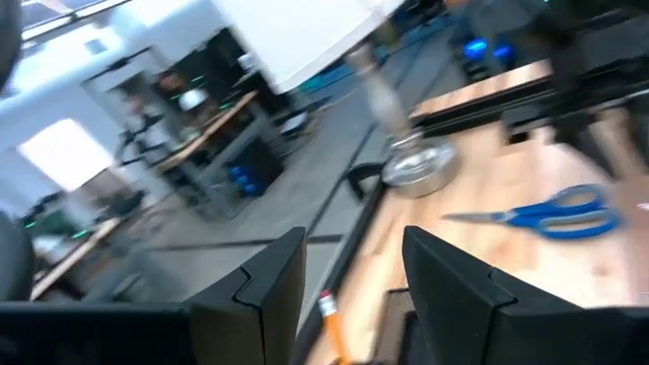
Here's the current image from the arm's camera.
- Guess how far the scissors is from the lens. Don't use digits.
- thirty-seven centimetres
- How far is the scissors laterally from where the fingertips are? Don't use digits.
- twenty-three centimetres right
